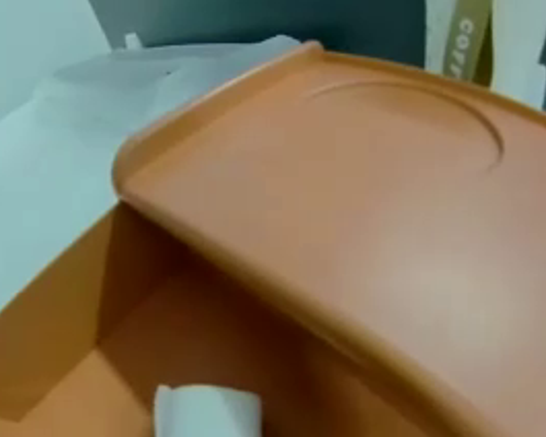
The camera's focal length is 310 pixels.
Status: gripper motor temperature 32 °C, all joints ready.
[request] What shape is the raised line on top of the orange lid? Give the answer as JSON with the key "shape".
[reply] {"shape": "curved arc"}
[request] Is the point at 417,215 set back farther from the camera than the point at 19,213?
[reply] No
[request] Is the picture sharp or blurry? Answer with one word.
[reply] Blurry
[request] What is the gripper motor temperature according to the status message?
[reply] The gripper motor temperature is 32 °C.
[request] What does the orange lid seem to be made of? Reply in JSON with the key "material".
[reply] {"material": "plastic"}
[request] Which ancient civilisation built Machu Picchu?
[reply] Machu Picchu was built by the Inca.
